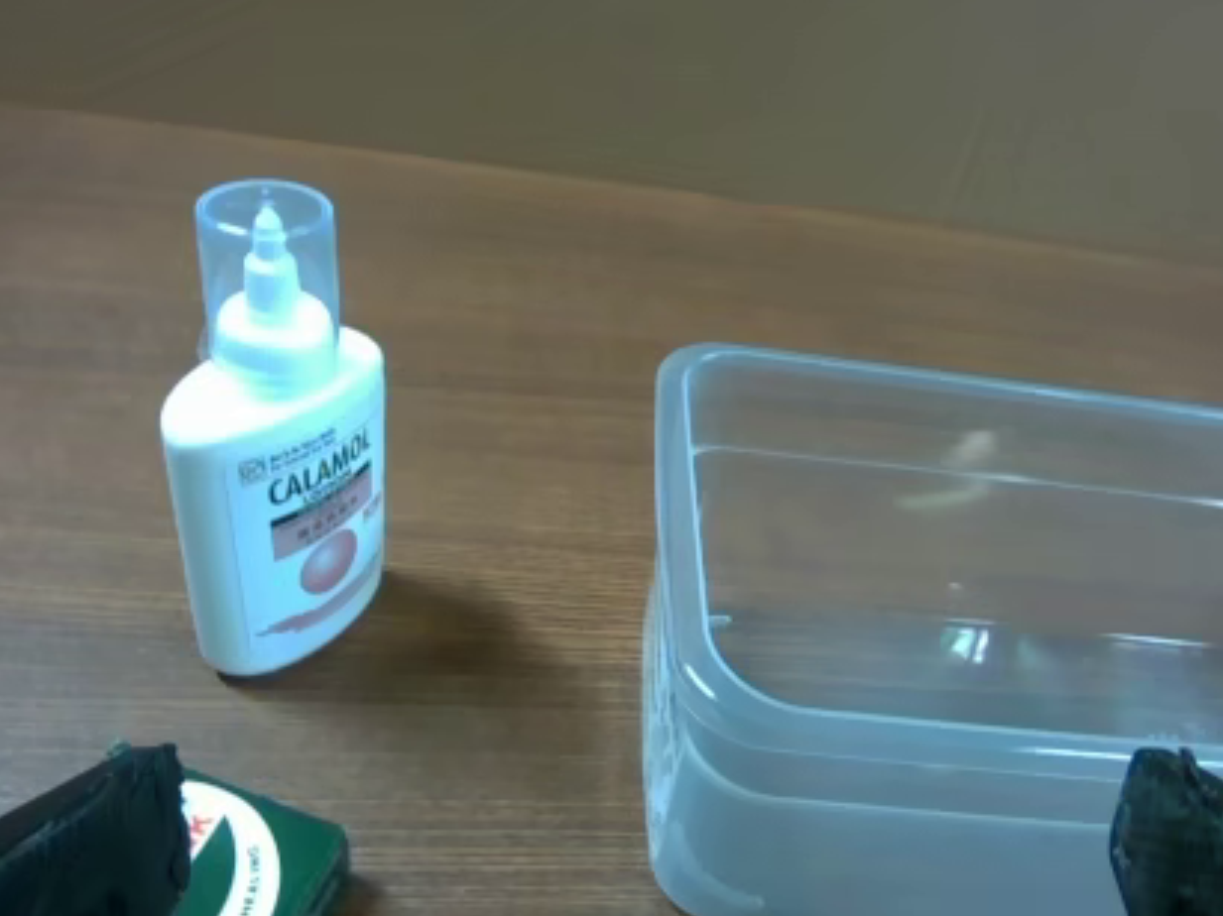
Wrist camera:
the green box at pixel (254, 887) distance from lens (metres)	0.209
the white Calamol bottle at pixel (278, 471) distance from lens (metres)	0.236
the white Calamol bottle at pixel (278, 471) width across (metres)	0.054
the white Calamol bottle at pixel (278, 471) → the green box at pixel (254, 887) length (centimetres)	9.4
